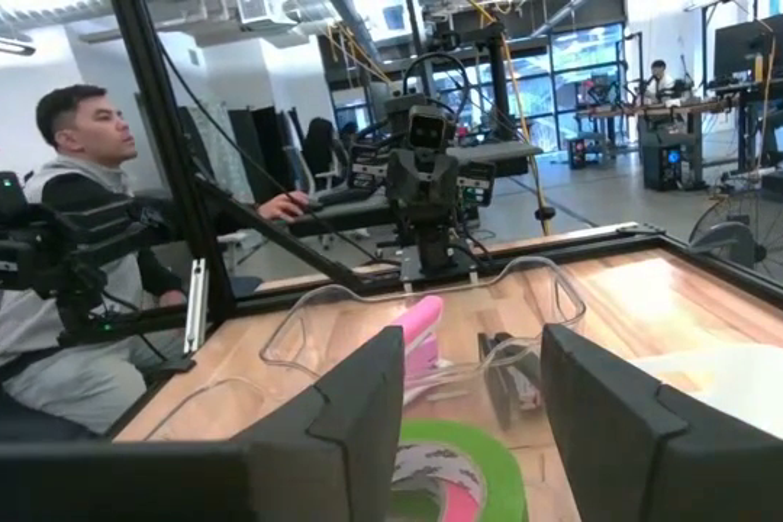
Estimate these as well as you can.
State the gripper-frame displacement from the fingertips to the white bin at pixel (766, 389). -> right 0.208 meters, then down 0.129 meters, then forward 0.163 meters
